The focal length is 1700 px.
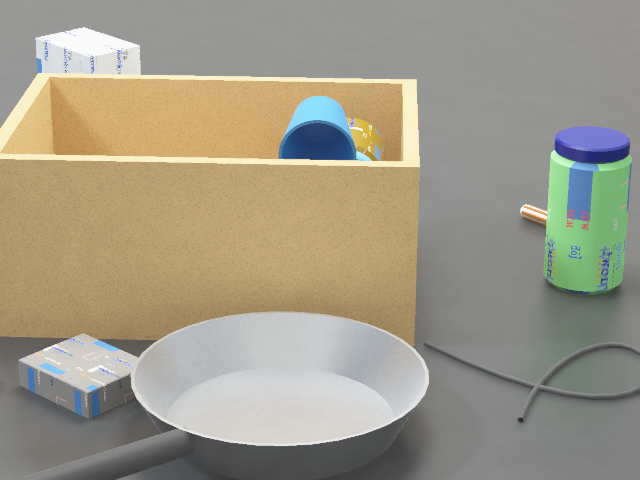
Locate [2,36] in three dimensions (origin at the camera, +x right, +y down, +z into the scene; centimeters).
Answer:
(-46.3, -29.7, 247.3)

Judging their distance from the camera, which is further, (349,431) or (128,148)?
(128,148)

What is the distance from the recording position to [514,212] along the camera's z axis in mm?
1827

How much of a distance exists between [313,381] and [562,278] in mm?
309

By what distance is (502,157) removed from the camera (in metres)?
1.99

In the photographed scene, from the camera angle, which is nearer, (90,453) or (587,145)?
(90,453)

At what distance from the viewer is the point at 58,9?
262.0 centimetres

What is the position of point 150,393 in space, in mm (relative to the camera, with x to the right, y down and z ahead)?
(-137, 124, 1375)

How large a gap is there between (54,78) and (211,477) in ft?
1.82

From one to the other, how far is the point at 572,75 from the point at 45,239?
1026 millimetres

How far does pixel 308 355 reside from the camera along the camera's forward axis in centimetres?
146.8

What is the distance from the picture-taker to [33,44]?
7.986 feet

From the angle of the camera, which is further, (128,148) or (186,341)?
(128,148)

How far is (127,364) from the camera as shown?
1423 millimetres

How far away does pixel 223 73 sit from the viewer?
2305 mm

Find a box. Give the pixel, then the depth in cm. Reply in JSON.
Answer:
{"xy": [80, 375], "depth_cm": 140.4}

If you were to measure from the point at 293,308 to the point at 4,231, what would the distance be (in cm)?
26.4

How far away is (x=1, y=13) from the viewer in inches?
102.17

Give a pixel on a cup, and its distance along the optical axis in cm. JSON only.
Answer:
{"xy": [318, 134], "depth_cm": 160.9}
